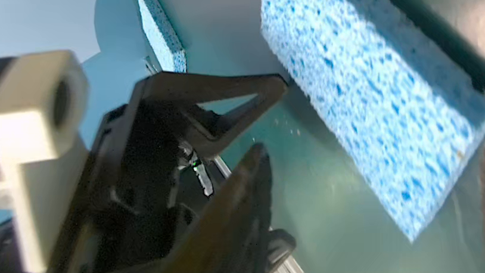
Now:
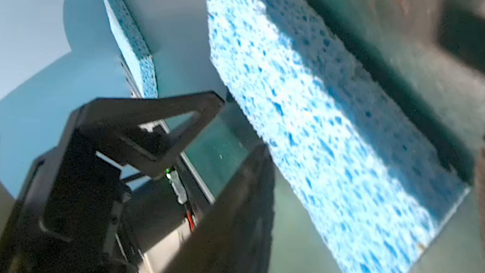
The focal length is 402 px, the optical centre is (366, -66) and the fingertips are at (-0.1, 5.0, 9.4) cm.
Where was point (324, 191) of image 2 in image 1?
[369, 131]
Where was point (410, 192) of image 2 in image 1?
[452, 107]
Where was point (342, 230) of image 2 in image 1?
[385, 165]
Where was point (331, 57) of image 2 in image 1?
[380, 9]
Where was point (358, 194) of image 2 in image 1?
[403, 124]
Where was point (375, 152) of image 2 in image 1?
[421, 78]
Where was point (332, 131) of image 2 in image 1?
[382, 69]
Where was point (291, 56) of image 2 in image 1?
[345, 9]
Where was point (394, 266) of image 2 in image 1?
[434, 184]
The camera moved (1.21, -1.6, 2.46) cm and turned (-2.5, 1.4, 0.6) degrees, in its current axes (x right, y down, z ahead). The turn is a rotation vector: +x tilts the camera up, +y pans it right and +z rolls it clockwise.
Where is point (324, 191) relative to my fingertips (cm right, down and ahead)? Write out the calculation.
In image 1: (369, 131)
Lens distortion: small
Corrected for the turn = (369, 131) rotated by (2.5, -1.4, -0.6) degrees = (361, 110)
Disparity in y = 110 − 191 = -81 px
Pixels from centre = 110 − (-66) = 176 px
Depth = (focal length × move down − pixels from centre × move ahead) / disparity = (402 × (-1.6) − 176 × 2.46) / (-81) = (-643.2 − 432.96) / (-81) = -1076.16 / (-81) = 13.3 cm
Right of the camera ≈ -1.4 cm
Down from the camera ≈ 8.0 cm
From the fingertips = (right, down, depth) − fingertips = (-1.4, 8.0, 13.3) − (-0.1, 5.0, 9.4) = (-1.3, 3.0, 3.9) cm
If I closed now, would that point be between the fingertips? no
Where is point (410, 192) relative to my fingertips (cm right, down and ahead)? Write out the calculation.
In image 1: (452, 107)
Lens distortion: small
Corrected for the turn = (452, 107) rotated by (2.5, -1.4, -0.6) degrees = (442, 85)
Disparity in y = 85 − 192 = -107 px
Pixels from centre = 85 − (-66) = 151 px
Depth = (focal length × move down − pixels from centre × move ahead) / disparity = (402 × (-1.6) − 151 × 2.46) / (-107) = (-643.2 − 371.46) / (-107) = -1014.66 / (-107) = 9.5 cm
Right of the camera ≈ 1.0 cm
Down from the camera ≈ 5.7 cm
From the fingertips = (right, down, depth) − fingertips = (1.0, 5.7, 9.5) − (-0.1, 5.0, 9.4) = (1.1, 0.7, 0.1) cm
If I closed now, would that point be between the fingertips? yes
